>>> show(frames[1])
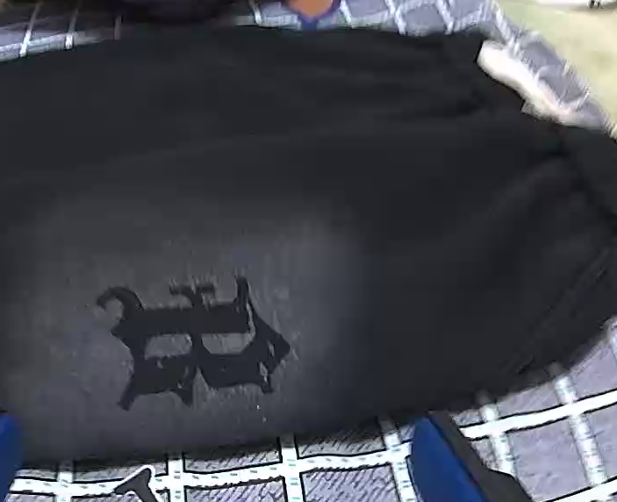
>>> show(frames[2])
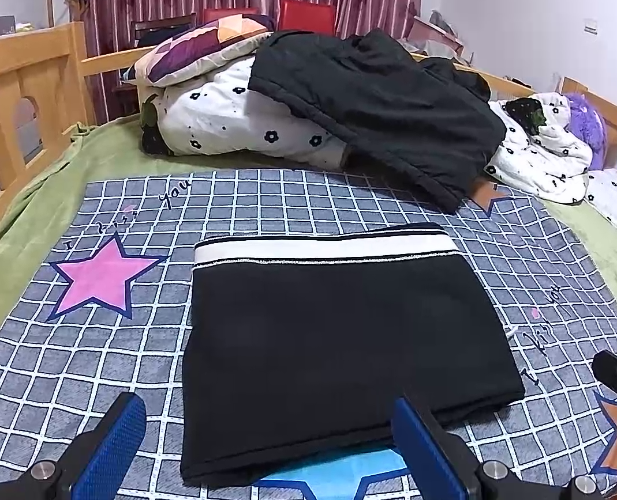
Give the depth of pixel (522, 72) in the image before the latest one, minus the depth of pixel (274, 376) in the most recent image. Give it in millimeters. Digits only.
53
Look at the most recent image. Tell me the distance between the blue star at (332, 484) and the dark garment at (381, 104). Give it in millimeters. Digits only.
620
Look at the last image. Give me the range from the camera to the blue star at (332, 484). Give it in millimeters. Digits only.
243
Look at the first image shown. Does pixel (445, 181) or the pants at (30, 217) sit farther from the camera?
pixel (445, 181)
